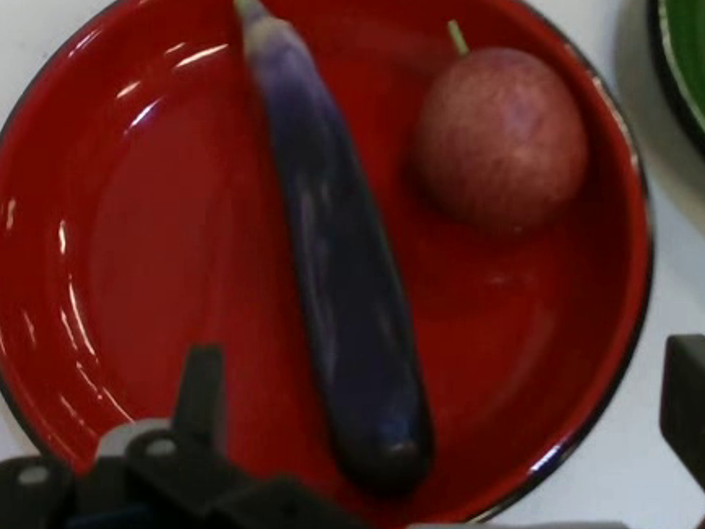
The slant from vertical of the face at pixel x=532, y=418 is 35°.
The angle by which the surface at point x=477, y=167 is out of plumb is 44°.
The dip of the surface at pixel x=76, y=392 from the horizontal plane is 52°.
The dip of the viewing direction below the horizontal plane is 69°.
